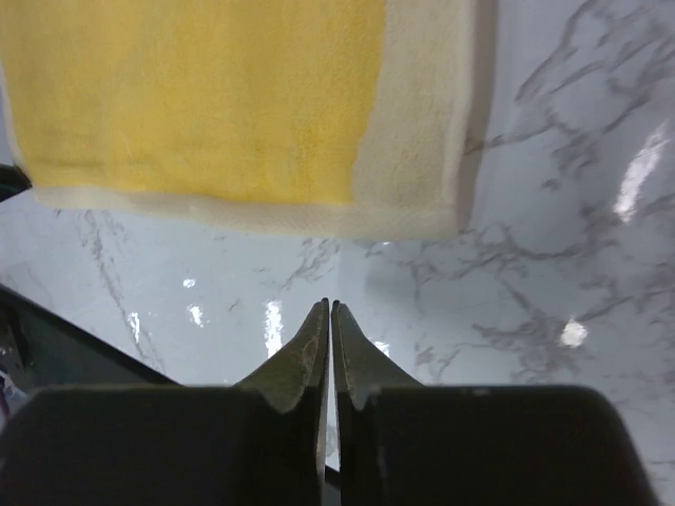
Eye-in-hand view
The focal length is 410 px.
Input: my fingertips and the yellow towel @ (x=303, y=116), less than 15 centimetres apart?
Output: Yep.
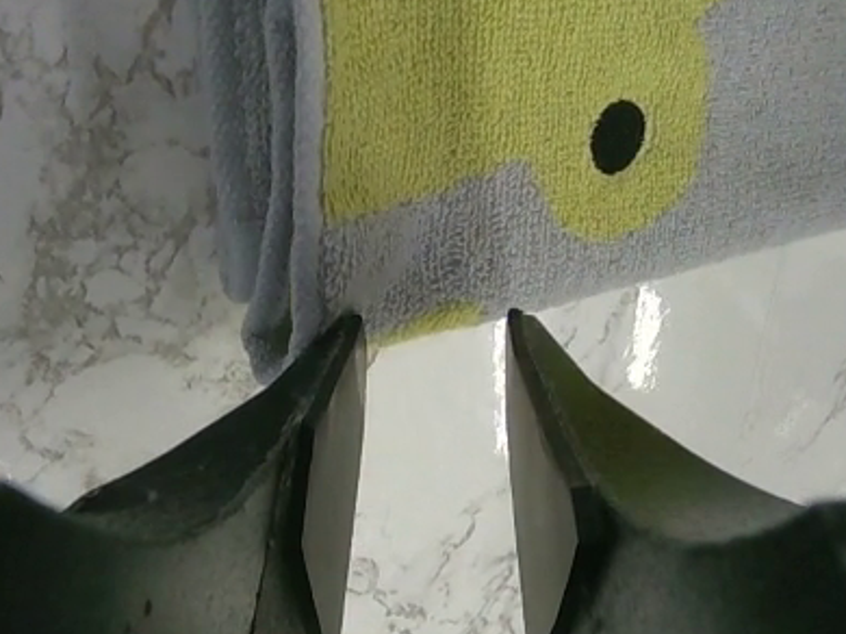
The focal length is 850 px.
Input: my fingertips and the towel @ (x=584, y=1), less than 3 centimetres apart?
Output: Nope.
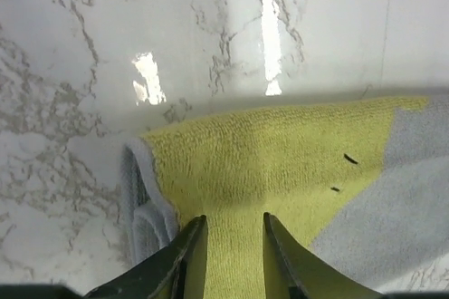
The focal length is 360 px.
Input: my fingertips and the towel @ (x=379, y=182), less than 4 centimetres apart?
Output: Nope.
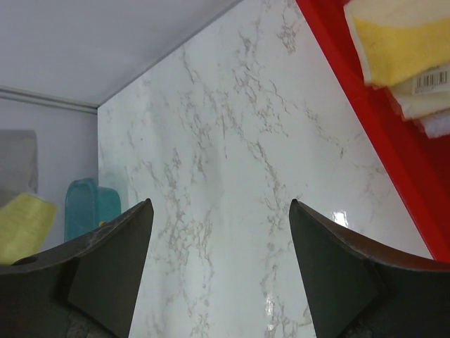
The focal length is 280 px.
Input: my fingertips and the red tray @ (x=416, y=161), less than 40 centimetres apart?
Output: Yep.
